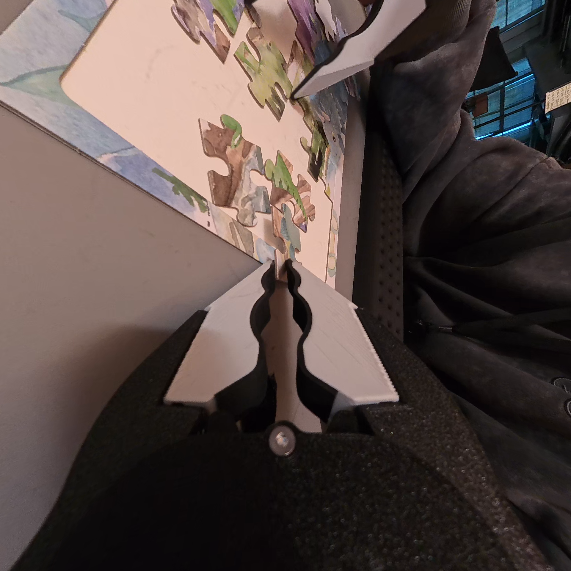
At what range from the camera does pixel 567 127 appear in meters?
4.302

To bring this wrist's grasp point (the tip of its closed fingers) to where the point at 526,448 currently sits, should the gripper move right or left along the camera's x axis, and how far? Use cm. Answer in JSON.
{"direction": "right", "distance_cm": 24.4}

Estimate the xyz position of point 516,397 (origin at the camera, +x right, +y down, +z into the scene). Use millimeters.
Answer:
(269, 130, 279)

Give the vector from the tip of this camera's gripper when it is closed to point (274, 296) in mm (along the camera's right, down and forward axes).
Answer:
(-7, 21, 7)

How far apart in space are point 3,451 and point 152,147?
0.377 feet

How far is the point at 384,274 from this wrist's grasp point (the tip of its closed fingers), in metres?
0.180

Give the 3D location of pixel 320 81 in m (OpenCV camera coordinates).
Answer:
(0.027, -0.160, 0.188)

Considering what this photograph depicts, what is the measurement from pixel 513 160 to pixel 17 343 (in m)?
0.524

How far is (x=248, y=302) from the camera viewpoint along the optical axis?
3.88 inches

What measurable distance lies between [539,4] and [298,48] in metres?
7.681

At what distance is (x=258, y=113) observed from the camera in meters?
0.166

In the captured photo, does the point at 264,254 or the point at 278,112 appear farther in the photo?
the point at 278,112

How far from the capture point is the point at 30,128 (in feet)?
0.248

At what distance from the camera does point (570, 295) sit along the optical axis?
27.5 centimetres

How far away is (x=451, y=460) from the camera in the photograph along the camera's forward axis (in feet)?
0.171

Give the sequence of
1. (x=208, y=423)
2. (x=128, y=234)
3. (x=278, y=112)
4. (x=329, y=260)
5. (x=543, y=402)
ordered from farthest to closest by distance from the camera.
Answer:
1. (x=543, y=402)
2. (x=329, y=260)
3. (x=278, y=112)
4. (x=128, y=234)
5. (x=208, y=423)

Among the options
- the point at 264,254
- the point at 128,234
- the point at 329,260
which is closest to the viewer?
the point at 128,234

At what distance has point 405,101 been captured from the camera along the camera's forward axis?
31.8cm

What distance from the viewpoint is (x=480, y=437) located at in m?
0.269

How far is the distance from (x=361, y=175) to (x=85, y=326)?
346 mm

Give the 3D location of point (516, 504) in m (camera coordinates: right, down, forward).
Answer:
(0.230, 0.218, 0.238)

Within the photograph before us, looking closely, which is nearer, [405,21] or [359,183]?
[405,21]

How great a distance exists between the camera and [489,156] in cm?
35.5

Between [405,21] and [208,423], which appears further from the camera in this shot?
[405,21]

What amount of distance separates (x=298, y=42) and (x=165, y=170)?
0.218 meters

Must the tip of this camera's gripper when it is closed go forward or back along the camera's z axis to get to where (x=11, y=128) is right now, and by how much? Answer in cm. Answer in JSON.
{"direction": "back", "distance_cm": 8.0}

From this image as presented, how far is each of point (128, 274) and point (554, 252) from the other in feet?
1.439
